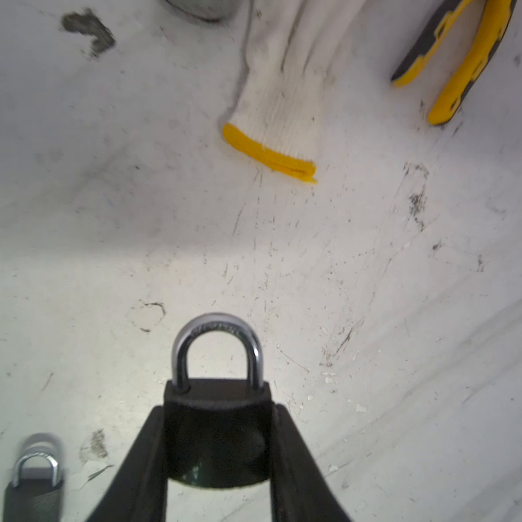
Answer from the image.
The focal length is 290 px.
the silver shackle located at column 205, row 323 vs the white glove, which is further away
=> white glove
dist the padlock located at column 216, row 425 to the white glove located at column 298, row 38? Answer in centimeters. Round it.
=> 21
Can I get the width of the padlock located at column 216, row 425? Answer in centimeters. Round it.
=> 3
